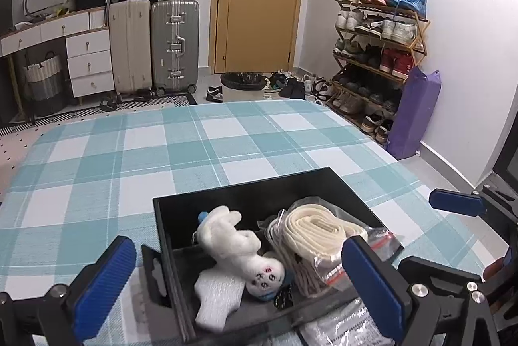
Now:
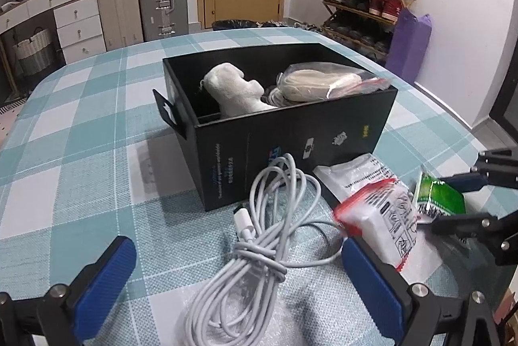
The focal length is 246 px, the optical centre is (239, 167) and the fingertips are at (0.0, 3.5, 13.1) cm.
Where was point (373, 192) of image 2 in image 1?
out of view
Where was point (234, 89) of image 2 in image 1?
[229, 249]
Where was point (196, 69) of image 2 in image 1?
[191, 209]
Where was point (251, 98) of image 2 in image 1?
[247, 256]
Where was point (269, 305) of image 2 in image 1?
out of view
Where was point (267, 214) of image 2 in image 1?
out of view
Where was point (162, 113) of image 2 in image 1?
[150, 279]
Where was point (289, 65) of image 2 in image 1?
[293, 202]
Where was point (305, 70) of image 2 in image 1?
[308, 211]
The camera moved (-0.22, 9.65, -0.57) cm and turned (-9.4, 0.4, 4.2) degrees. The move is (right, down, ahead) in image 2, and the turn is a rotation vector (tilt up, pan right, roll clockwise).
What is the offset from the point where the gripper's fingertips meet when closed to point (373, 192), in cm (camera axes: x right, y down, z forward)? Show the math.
In image 1: out of view, so can't triangulate
Depth ≈ 13.5 cm
Right of the camera ≈ 8.3 cm
Down from the camera ≈ 1.6 cm
From the fingertips = (right, down, depth) − fingertips = (8.3, 1.6, 13.5) − (0.0, 3.5, 13.1) = (8.3, -1.9, 0.4) cm
Between the fingers? no
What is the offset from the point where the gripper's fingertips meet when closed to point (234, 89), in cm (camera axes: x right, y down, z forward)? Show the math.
In image 1: (229, 249)
Lens distortion: small
Corrected for the turn = (229, 249) rotated by (9.4, -0.4, -4.2) degrees = (232, 207)
Disparity in y = 207 − 89 = 118 px
Pixels from centre = 207 − 167 = 40 px
Depth = (focal length × move down − pixels from centre × move ahead) ÷ disparity = (246 × 9.65 − 40 × (-0.57)) ÷ 118 = (2373.9 − (-22.8)) ÷ 118 = 2396.7 ÷ 118 = 20.3 cm
Right of the camera ≈ -0.4 cm
Down from the camera ≈ -6.6 cm
From the fingertips = (right, down, depth) − fingertips = (-0.4, -6.6, 20.3) − (0.0, 3.5, 13.1) = (-0.4, -10.1, 7.2) cm
Between the fingers? no
